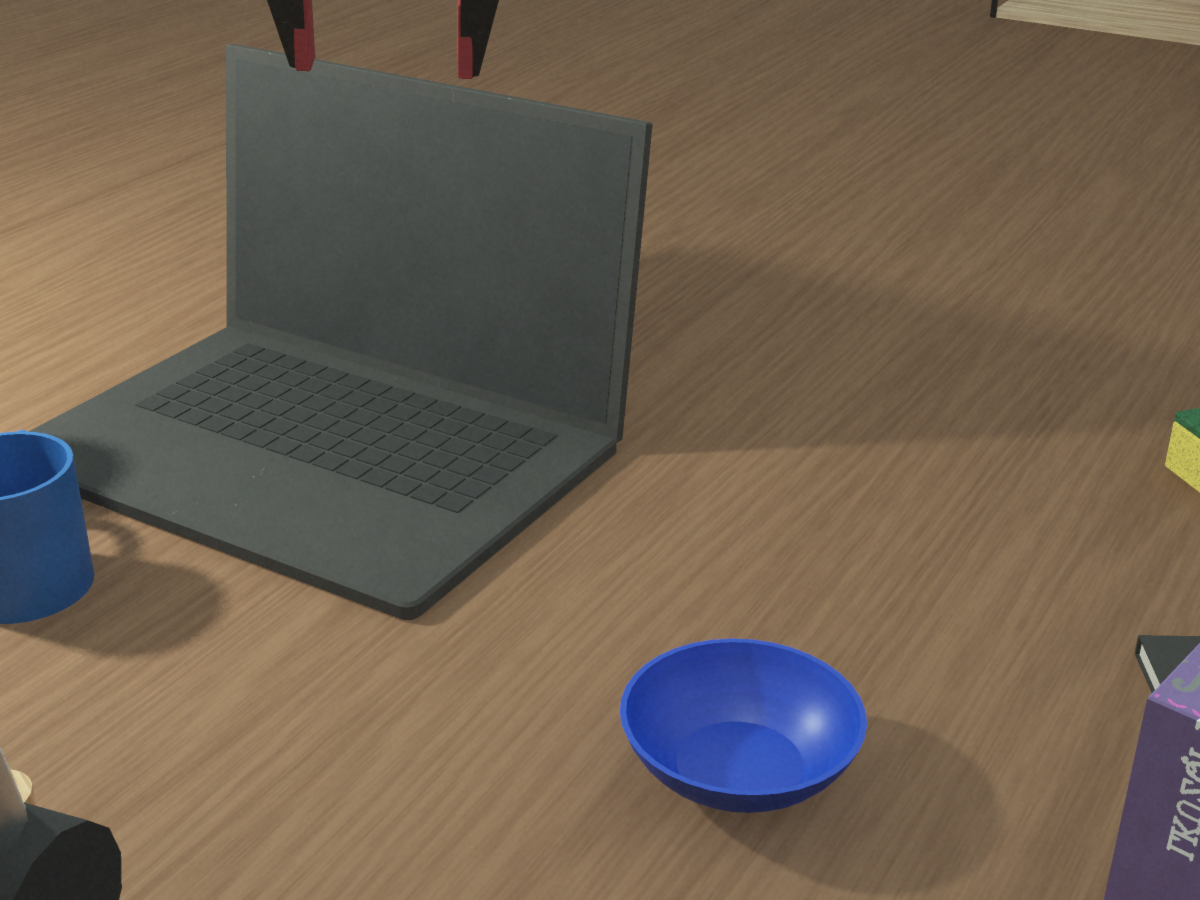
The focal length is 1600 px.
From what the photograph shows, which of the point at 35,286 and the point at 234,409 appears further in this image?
the point at 35,286

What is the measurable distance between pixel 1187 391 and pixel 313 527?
0.613m

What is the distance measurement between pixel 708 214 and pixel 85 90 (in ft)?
2.443

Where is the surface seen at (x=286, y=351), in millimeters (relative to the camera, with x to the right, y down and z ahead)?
(-224, -70, 1143)

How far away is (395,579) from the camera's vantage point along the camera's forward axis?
89.1cm

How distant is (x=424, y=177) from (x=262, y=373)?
0.600 ft

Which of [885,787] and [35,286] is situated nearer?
[885,787]

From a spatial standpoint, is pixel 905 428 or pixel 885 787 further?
pixel 905 428

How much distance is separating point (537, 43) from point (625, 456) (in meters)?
0.992

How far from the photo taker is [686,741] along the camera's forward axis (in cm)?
78.4

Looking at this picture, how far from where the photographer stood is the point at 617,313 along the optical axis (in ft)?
3.297

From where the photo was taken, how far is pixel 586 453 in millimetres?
1016

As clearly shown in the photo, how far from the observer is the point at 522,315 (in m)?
1.042

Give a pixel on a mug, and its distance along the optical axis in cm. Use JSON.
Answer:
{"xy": [40, 528], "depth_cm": 85.6}

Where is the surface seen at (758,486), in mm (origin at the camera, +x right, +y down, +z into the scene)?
(99, 23, 1005)

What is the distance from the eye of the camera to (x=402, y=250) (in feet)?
3.534

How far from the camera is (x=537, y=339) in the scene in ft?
3.416

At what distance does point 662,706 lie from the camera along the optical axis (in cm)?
78.8
